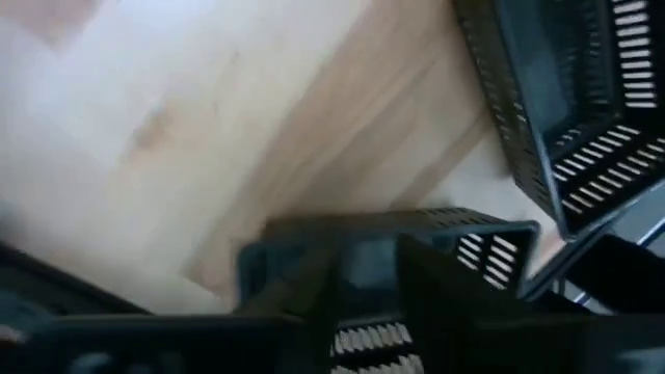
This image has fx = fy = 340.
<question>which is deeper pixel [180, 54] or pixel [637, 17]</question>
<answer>Pixel [637, 17].</answer>
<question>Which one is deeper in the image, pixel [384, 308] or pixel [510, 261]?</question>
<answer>Pixel [384, 308].</answer>
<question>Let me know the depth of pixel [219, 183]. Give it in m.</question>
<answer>Roughly 0.188 m.</answer>
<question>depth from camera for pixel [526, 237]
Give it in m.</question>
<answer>Roughly 0.185 m.</answer>
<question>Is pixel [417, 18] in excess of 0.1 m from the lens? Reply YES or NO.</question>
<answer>YES.</answer>
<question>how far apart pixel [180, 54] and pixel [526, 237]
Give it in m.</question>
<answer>Roughly 0.204 m.</answer>
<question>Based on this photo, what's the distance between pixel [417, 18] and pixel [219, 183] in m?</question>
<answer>Roughly 0.141 m.</answer>
